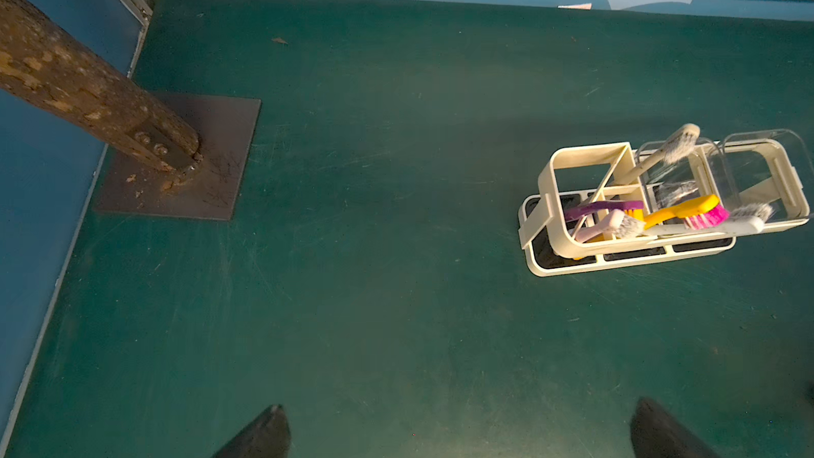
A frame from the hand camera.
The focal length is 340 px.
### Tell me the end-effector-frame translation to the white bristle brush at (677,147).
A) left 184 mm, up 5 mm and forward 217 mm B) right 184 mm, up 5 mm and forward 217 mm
B

